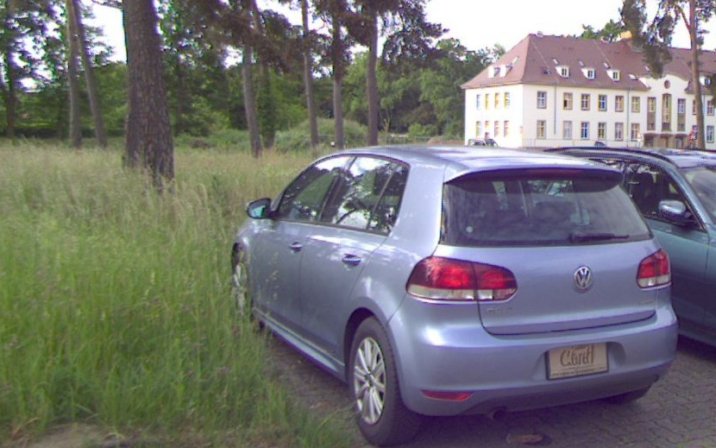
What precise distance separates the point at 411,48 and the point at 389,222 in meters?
49.2

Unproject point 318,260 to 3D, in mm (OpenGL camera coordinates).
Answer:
(-204, -195, -4997)

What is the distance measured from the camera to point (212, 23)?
11897 millimetres

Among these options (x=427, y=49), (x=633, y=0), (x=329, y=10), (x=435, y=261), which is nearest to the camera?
(x=435, y=261)

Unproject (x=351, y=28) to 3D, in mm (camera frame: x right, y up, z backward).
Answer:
(-64, 2099, -9553)

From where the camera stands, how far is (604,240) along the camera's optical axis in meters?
4.22

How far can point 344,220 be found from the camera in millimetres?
4864

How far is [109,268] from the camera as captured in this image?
5.57m

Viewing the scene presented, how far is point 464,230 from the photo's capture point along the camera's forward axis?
4090 millimetres

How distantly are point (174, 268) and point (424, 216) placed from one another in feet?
6.37

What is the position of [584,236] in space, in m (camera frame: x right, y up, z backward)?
(1.13, -0.06, -4.15)

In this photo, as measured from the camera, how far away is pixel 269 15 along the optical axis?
54020 mm

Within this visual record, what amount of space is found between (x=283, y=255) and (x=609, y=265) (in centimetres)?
236

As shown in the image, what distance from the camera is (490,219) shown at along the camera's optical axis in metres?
4.33

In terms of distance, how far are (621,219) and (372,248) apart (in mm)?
1381

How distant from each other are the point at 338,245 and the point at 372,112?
1805 inches

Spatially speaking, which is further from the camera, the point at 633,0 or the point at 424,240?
the point at 633,0

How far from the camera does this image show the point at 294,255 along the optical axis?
5.81m

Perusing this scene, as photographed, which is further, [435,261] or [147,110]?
[147,110]

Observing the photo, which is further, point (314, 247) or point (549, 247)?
point (314, 247)

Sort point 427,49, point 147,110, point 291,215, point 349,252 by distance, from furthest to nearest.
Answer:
point 427,49 > point 147,110 > point 291,215 > point 349,252

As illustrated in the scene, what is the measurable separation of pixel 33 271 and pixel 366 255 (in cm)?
188

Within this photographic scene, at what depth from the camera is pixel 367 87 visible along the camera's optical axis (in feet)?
164
